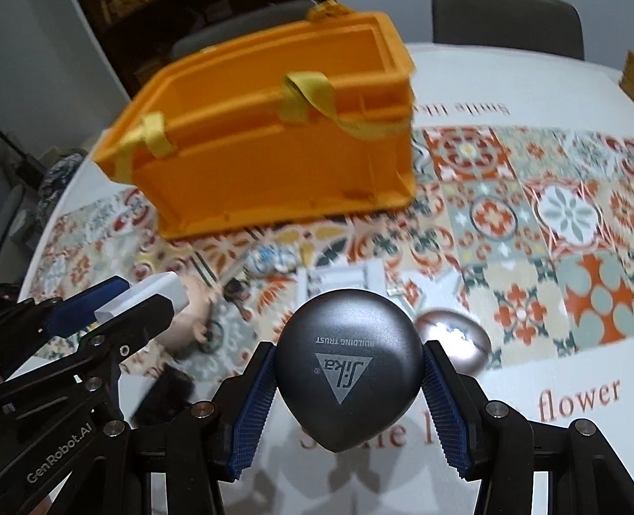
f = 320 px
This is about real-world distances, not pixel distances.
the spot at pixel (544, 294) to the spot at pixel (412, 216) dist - 15 centimeters
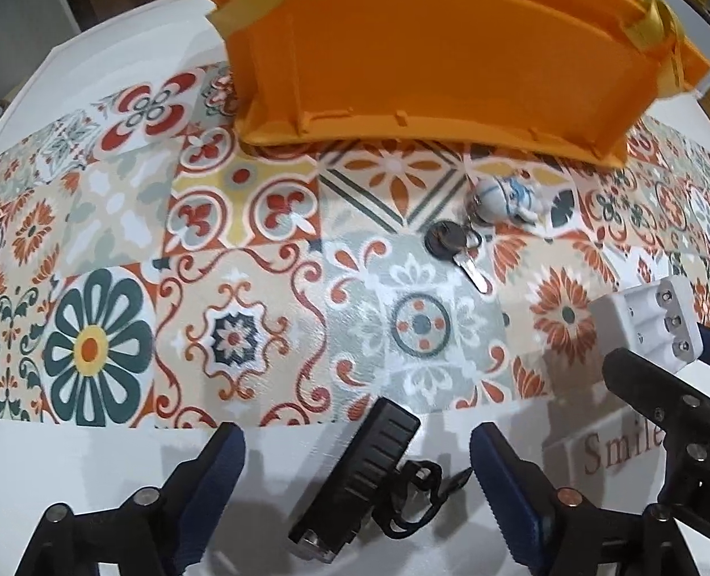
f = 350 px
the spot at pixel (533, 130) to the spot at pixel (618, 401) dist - 19 centimeters
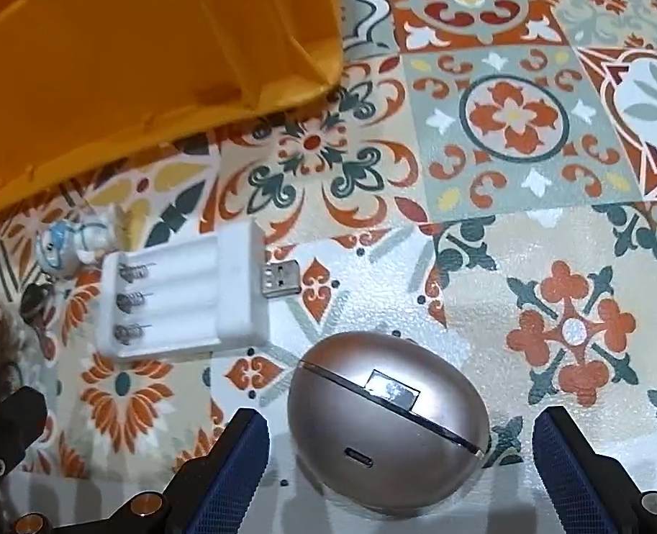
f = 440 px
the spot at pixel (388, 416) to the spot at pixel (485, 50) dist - 19 centimeters
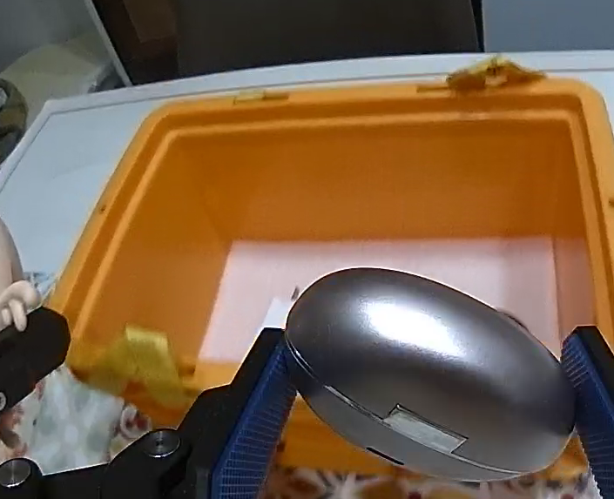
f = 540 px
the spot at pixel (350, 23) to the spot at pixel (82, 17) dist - 128 centimeters
